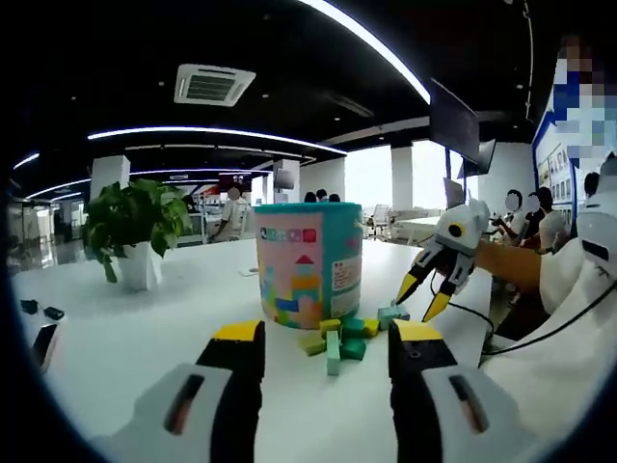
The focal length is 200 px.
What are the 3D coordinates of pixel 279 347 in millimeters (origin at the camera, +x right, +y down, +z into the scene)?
(-62, 165, 261)

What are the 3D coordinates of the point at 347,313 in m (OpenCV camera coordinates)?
(0.045, 0.134, 0.331)

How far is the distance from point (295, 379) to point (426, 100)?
339.2 centimetres

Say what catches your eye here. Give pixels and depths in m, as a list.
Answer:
- tall round toy tub (308, 262): 0.294 m

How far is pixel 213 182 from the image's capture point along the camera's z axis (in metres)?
5.998

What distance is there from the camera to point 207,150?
5.046 meters

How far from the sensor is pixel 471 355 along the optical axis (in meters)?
0.194

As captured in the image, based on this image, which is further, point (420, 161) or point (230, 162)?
point (230, 162)

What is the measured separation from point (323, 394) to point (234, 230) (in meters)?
2.922

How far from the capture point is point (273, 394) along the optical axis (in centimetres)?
17.1

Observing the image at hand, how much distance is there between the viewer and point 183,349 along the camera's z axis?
0.217 m

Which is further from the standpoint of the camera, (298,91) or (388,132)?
(388,132)

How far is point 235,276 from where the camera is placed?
556mm

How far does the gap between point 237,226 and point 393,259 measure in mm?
2546

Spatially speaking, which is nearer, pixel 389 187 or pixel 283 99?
pixel 283 99

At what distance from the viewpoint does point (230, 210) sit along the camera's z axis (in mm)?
2797

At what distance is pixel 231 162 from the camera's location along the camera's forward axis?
6.212 m

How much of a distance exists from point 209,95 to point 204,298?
9.195ft
